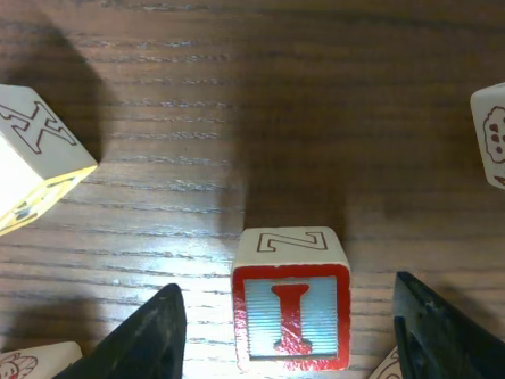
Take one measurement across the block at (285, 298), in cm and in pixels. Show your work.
Actual size: about 2.9 cm
Endpoints: (233, 298), (349, 298)
Size in the image = 349 - 233 = 116 px
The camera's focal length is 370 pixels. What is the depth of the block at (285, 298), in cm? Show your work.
Distance = focal length * actual size / size in the image = 370 * 2.9 / 116 = 9.2 cm
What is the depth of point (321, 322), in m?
0.092
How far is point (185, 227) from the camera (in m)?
0.120
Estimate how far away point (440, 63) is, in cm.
11.1
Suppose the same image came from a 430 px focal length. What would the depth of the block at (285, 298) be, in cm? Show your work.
Distance = focal length * actual size / size in the image = 430 * 2.9 / 116 = 10.8 cm
